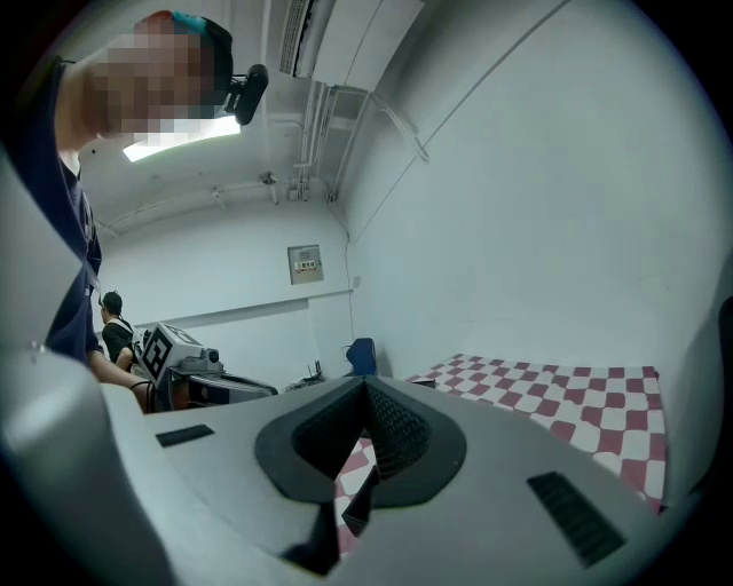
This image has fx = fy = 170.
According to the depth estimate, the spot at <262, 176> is 1.62 m from the camera.
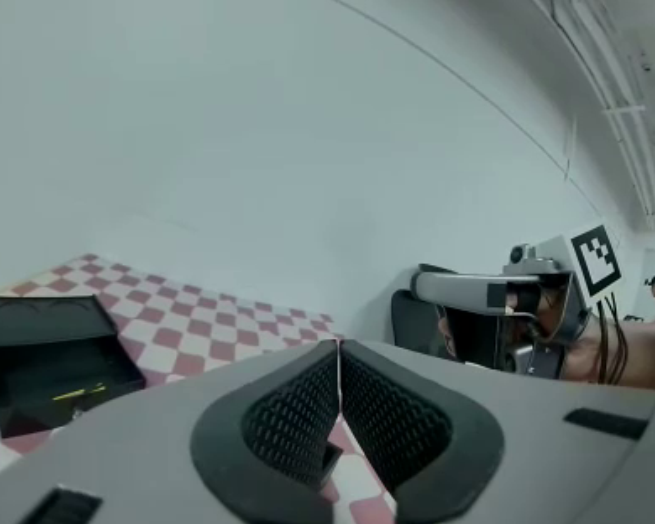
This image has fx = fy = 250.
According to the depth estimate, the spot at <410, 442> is 0.07 m from the camera.
